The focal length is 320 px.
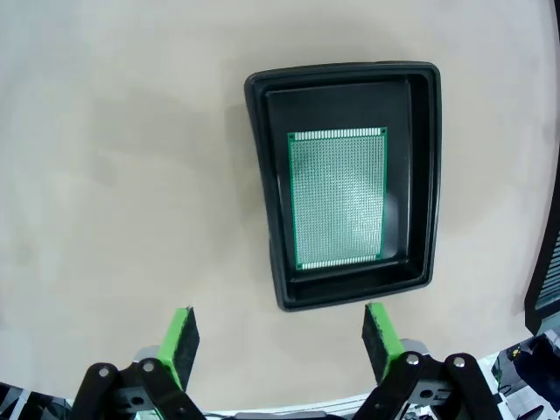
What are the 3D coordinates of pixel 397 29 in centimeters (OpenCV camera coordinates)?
(9.2, -14.5, 20.6)

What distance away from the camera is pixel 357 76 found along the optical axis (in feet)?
0.653

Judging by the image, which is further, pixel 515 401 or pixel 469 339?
pixel 515 401

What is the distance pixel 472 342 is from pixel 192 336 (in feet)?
1.294

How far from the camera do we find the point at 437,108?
203mm

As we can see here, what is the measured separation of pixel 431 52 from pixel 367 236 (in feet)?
0.557

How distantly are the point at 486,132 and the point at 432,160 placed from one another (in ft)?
0.277

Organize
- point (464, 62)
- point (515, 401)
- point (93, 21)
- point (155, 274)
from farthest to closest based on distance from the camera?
point (515, 401) > point (155, 274) > point (464, 62) > point (93, 21)

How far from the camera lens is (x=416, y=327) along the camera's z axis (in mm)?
325

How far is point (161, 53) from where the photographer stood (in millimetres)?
203

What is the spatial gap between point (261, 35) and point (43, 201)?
0.242m

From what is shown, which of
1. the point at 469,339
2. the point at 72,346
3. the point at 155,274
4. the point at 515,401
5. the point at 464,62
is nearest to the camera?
the point at 464,62

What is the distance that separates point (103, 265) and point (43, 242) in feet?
0.240

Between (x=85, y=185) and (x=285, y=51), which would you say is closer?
(x=285, y=51)

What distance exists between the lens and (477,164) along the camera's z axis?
0.254 meters

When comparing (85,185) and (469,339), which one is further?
(469,339)

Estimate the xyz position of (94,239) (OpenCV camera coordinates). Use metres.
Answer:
(-0.172, 0.023, 0.255)

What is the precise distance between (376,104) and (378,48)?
0.148 ft

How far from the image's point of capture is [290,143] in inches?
9.27

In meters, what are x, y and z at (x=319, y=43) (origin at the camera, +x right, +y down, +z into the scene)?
(0.029, -0.126, 0.209)

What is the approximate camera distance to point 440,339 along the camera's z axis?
33.9 cm

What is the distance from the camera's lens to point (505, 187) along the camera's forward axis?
26.6 centimetres

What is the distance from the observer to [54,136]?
0.710 ft
